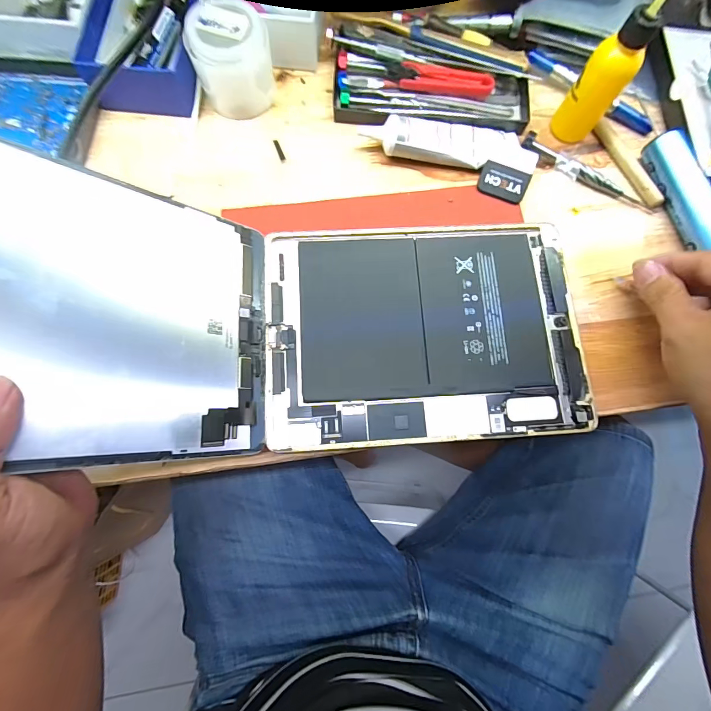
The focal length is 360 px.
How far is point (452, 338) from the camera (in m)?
0.271
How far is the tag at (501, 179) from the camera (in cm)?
30.2
